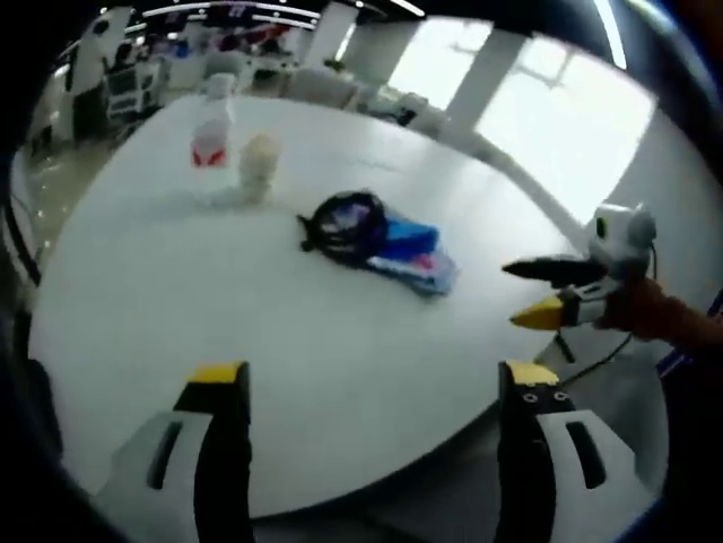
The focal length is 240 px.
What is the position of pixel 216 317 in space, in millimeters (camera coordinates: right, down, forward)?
(-144, 48, 187)

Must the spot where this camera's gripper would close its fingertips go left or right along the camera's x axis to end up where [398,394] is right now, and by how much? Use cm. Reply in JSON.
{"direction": "right", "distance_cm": 3.0}

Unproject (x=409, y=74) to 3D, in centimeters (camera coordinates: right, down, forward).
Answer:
(69.9, -344.4, 327.6)

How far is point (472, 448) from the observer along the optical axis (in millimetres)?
188

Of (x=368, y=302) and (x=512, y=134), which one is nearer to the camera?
(x=368, y=302)

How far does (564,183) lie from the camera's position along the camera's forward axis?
1650mm

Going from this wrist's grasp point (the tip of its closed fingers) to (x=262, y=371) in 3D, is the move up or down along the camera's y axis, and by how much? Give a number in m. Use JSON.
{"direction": "down", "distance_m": 0.040}

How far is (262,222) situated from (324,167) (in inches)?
9.00

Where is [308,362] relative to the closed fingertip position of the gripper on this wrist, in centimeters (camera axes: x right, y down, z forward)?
(-5.3, 3.7, 7.6)

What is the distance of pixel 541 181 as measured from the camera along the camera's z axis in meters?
1.850

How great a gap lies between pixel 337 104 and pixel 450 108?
2.134m

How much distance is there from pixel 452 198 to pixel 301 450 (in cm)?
67.0

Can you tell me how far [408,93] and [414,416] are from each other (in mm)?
3449

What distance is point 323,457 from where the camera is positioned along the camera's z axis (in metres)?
0.145

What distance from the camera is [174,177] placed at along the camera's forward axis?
0.272 meters

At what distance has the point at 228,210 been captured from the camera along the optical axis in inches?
10.98

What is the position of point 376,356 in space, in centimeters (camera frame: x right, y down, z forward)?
(0.6, 9.3, 23.2)

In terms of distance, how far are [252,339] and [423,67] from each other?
14.986 feet

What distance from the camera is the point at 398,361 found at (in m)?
0.237

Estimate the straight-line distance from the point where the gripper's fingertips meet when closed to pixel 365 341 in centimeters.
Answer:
11.8

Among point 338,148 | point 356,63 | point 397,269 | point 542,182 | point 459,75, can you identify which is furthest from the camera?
point 356,63

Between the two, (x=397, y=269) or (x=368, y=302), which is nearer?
(x=368, y=302)

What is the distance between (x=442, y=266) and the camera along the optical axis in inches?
14.01

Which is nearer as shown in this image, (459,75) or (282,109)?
(282,109)

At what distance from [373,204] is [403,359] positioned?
0.654ft

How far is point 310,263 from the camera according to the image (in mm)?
280

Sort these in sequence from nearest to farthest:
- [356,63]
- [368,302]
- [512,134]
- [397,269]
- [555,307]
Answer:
1. [555,307]
2. [368,302]
3. [397,269]
4. [512,134]
5. [356,63]
